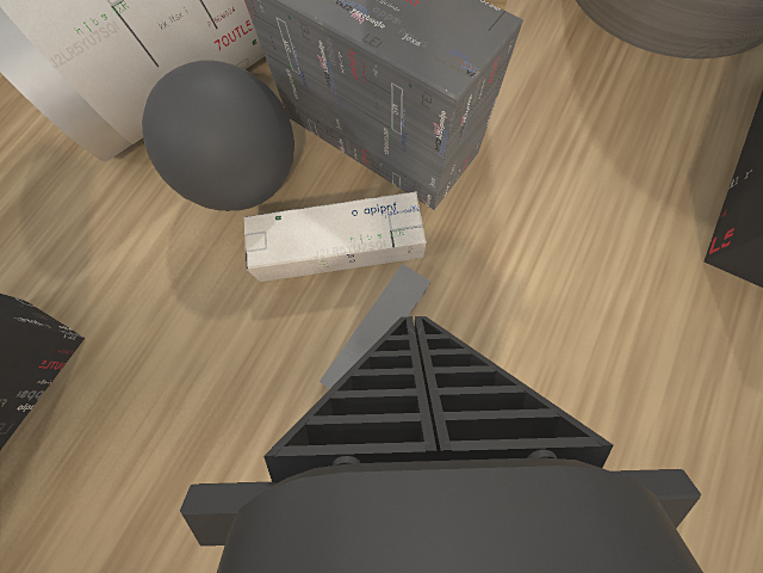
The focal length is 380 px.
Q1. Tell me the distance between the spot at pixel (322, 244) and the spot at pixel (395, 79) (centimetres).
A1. 7

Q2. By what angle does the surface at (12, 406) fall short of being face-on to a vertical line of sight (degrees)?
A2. 90

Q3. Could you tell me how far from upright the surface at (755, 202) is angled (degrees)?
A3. 0

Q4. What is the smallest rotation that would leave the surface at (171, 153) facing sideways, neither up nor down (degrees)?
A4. 40

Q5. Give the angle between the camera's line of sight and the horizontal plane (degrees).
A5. 73

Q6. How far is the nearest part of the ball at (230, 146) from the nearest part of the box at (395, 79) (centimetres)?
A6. 1

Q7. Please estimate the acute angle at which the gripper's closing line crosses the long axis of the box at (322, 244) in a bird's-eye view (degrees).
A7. 7

